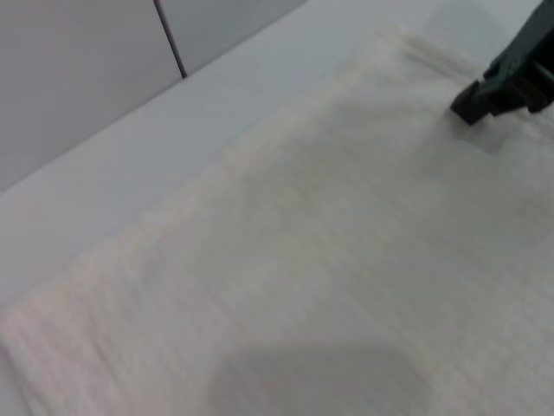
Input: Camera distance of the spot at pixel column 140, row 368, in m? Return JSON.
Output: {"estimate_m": 0.291}
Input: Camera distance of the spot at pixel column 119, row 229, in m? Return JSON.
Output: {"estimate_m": 0.355}
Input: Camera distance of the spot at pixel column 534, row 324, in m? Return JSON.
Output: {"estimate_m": 0.271}
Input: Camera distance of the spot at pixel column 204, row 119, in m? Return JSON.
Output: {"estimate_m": 0.402}
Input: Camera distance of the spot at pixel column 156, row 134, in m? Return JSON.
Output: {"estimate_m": 0.402}
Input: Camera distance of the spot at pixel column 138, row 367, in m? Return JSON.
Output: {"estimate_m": 0.292}
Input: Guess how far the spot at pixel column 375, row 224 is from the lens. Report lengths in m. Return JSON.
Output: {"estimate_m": 0.322}
